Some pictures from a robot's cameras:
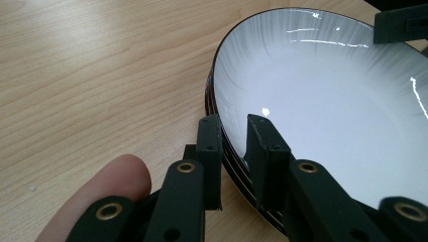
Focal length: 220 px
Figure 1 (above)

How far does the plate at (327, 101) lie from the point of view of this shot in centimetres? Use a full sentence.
Measured from the camera, the plate at (327, 101) is 17.7 cm away.

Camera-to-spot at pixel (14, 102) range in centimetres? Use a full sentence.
From where the picture was taken, the spot at pixel (14, 102) is about 14.4 cm away.

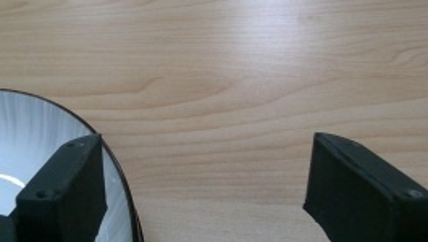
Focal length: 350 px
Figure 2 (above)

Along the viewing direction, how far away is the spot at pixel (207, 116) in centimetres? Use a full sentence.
The z-distance from the camera to the spot at pixel (207, 116) is 20.3 cm.

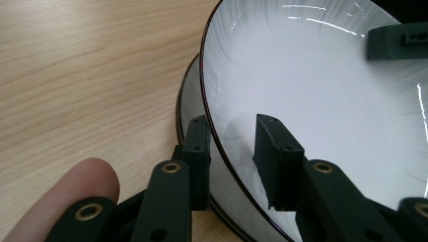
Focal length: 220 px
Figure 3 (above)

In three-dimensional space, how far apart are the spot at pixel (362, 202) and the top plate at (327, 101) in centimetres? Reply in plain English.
Straight-line distance, the spot at pixel (362, 202) to the top plate at (327, 101): 12.9 cm.

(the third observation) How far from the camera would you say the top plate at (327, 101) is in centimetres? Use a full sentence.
The picture puts the top plate at (327, 101) at a depth of 16.6 cm.

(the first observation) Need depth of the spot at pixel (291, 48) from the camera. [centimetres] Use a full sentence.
The spot at pixel (291, 48) appears at a camera distance of 18.3 cm.

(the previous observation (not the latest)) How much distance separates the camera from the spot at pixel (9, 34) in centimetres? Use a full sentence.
In camera coordinates, the spot at pixel (9, 34) has a depth of 26.7 cm.

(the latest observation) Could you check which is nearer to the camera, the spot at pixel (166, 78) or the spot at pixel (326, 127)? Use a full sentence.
Checking the spot at pixel (166, 78) against the spot at pixel (326, 127), the one with less depth is the spot at pixel (326, 127).

